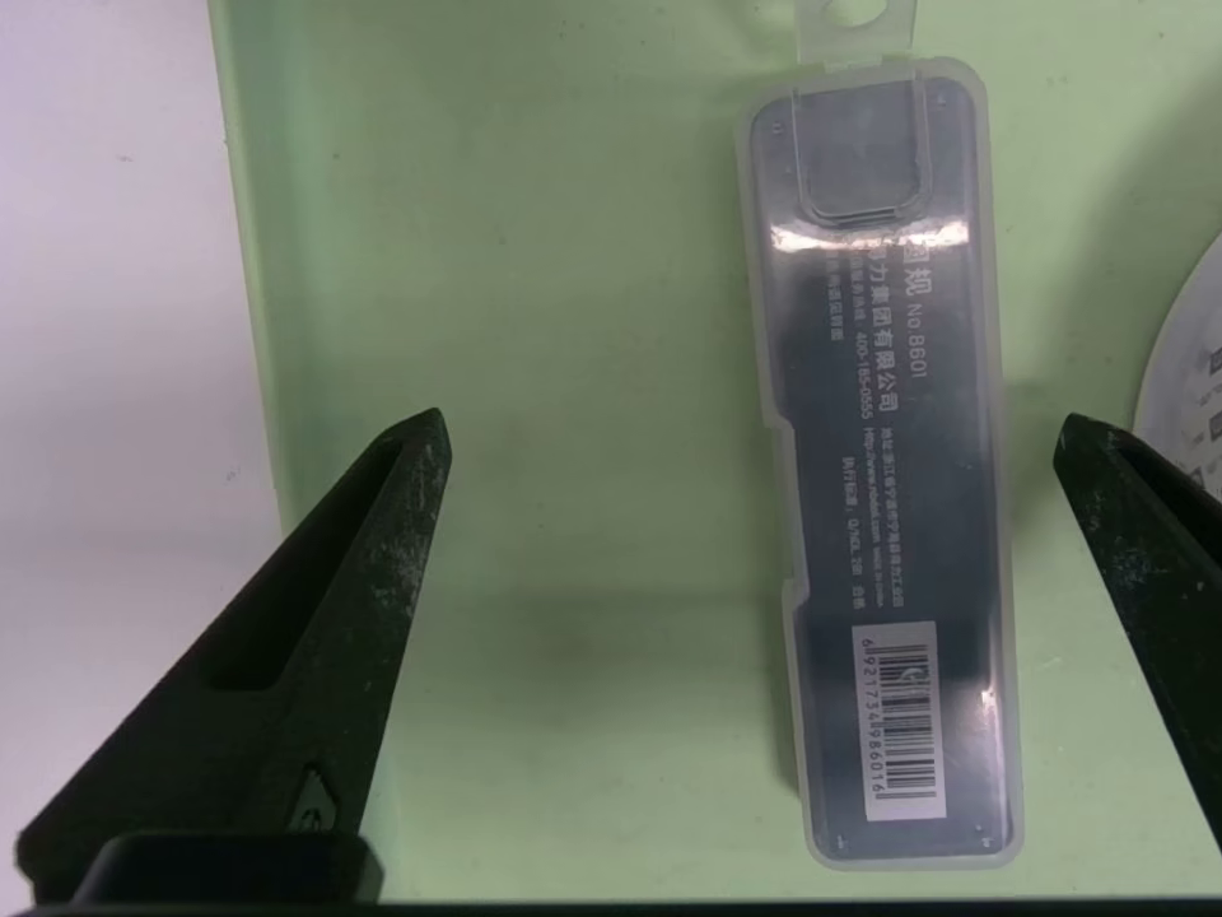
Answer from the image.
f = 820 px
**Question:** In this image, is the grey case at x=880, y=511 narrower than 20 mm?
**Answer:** nope

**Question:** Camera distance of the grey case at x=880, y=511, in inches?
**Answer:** The depth is 4.9 in.

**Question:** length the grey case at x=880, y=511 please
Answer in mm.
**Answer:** Roughly 124 mm.

